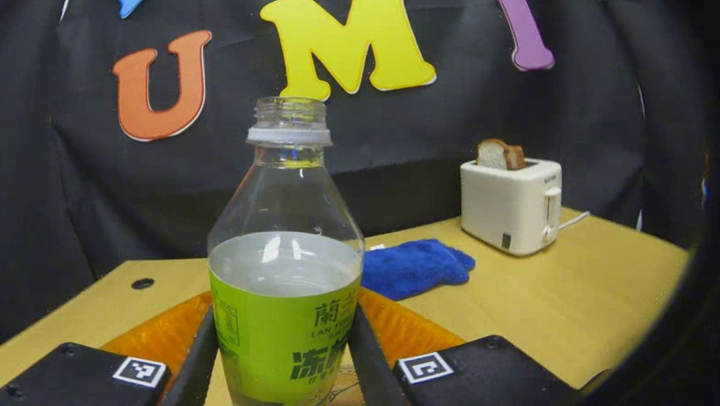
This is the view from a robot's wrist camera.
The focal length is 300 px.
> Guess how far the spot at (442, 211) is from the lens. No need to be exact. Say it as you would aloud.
sixty-four centimetres
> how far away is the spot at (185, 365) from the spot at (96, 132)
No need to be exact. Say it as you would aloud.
seventy-five centimetres
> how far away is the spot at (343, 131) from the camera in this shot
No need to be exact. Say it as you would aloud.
fifty-four centimetres
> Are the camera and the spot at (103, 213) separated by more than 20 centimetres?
yes
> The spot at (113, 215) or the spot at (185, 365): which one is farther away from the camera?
the spot at (113, 215)
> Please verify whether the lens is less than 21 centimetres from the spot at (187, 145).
no
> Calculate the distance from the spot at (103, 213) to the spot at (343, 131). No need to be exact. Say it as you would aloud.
sixty-six centimetres
